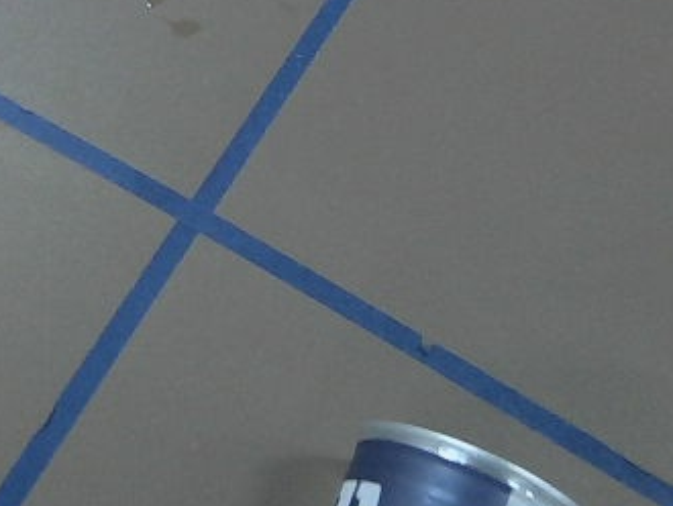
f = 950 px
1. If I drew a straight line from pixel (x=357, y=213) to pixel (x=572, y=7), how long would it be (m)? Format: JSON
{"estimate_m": 0.160}
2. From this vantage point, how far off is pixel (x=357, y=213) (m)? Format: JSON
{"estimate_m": 0.407}
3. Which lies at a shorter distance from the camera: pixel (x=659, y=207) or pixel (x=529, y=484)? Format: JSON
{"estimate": "pixel (x=529, y=484)"}
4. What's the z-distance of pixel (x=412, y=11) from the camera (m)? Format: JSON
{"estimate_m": 0.449}
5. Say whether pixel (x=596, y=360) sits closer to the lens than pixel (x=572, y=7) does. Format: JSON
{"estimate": true}
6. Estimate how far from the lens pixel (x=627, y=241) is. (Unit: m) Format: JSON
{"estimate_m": 0.427}
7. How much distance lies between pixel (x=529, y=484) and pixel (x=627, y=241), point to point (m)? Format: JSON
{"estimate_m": 0.155}
